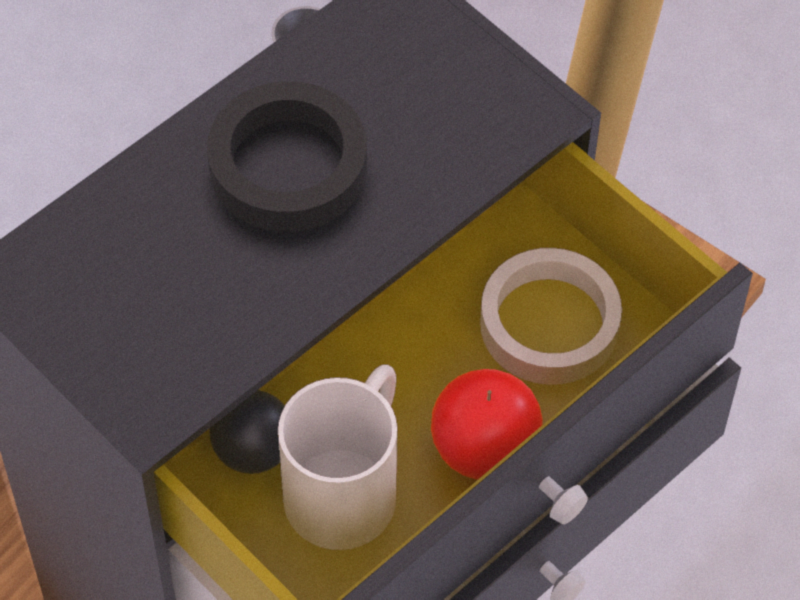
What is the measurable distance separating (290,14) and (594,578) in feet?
2.901

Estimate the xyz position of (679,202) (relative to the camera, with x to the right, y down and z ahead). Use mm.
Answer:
(373, -130, 3095)

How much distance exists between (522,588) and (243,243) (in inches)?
12.21

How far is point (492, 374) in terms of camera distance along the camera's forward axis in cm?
154.5

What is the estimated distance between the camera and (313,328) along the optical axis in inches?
59.38

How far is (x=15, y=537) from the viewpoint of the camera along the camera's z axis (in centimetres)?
206.1

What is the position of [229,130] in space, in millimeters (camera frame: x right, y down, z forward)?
(-115, -114, 1561)

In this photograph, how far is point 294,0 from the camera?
327.0 cm

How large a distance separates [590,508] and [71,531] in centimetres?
38.9

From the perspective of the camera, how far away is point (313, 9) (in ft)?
7.449

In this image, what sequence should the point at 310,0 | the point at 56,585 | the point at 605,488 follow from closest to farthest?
the point at 605,488 → the point at 56,585 → the point at 310,0

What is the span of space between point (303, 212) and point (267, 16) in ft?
5.780

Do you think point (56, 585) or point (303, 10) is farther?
point (303, 10)

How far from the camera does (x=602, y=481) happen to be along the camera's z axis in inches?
62.61

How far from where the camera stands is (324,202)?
1531 millimetres

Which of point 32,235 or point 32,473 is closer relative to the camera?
point 32,235

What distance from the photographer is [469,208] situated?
1559 mm

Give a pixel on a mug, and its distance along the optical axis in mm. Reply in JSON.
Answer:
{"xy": [340, 447], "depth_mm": 1577}
